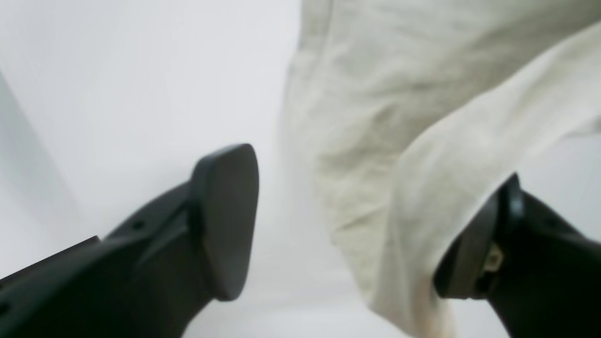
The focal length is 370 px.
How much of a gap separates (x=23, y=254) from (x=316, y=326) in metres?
0.48

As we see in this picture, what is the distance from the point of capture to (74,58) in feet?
1.04

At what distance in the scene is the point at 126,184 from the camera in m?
0.33

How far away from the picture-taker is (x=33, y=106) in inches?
15.13

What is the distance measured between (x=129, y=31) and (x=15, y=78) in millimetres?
199

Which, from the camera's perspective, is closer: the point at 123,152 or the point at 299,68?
the point at 299,68

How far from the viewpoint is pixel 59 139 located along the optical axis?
0.37m

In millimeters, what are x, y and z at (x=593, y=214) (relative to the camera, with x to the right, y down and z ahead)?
(114, 18, 127)

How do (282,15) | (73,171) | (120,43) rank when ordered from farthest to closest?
(73,171) → (120,43) → (282,15)

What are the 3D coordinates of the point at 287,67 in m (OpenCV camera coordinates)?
(-0.006, -0.052, 0.192)

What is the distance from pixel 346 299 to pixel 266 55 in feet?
0.48

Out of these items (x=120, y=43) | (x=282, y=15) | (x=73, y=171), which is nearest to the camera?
(x=282, y=15)

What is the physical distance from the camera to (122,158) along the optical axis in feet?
1.05

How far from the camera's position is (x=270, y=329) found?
0.27 meters

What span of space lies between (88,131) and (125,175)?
0.05 meters

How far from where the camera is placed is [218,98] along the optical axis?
0.23 meters

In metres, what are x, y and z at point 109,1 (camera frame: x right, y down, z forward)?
(-0.126, -0.111, 0.269)

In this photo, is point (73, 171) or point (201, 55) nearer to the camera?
point (201, 55)

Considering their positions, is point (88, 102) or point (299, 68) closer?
point (299, 68)

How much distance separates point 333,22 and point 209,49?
9.1 centimetres

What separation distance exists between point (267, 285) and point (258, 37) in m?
0.16

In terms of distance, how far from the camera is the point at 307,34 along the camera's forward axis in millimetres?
178

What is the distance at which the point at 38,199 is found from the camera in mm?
536
